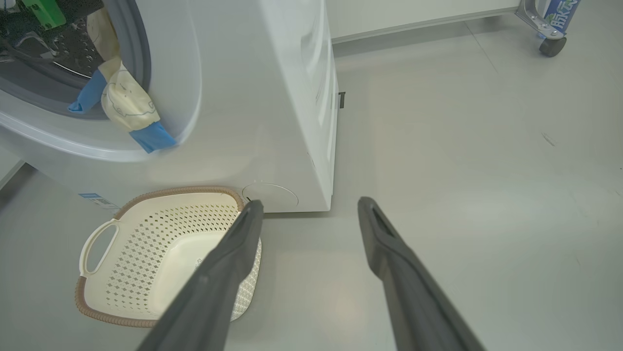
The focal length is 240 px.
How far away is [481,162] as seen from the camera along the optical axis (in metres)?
0.498

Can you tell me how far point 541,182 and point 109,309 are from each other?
2.671 feet

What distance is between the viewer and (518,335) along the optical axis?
1.049 feet

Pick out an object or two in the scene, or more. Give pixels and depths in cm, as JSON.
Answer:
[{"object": "metal cart", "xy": [552, 46], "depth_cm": 62.0}, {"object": "basket", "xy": [146, 229], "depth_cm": 50.1}, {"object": "washing machine", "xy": [272, 97], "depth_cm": 27.3}]

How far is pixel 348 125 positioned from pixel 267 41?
0.450 m

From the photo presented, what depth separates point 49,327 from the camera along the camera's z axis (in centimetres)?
49.8

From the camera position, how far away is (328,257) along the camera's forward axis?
1.476ft

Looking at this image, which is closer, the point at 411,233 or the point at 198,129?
the point at 198,129

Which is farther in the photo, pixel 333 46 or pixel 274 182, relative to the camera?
pixel 333 46

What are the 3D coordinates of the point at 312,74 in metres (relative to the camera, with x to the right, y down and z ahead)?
(0.001, -0.156, 0.371)

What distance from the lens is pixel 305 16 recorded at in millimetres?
339

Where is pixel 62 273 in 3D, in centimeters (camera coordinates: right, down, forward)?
(-63.0, 24.5, 57.4)

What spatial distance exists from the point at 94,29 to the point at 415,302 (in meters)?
0.534

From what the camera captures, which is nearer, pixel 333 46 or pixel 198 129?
pixel 198 129

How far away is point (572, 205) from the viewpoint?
15.93 inches

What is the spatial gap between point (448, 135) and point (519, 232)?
0.817 feet

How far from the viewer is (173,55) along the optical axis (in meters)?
0.263

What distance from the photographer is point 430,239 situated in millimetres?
427
